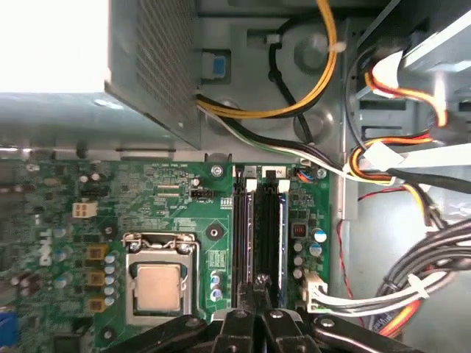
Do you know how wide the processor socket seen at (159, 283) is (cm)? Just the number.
3.1
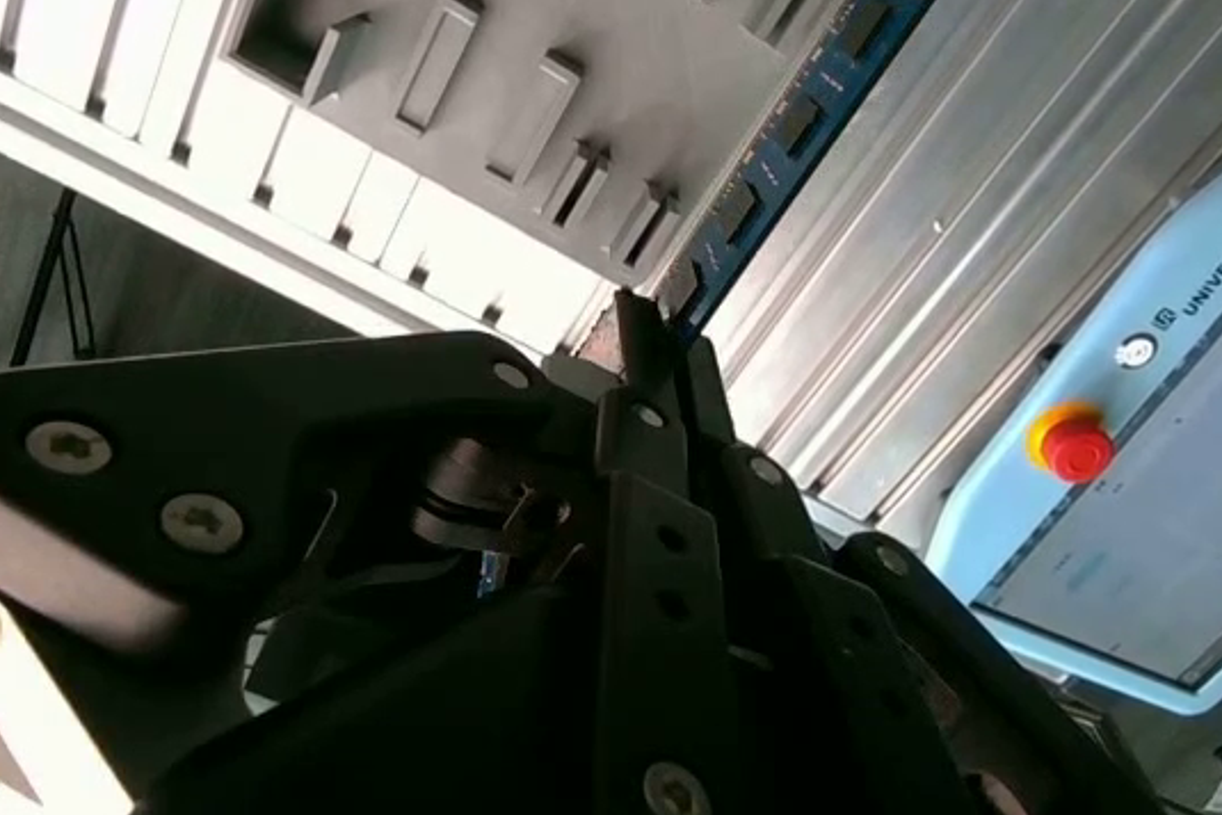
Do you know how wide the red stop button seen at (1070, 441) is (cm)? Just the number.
3.8
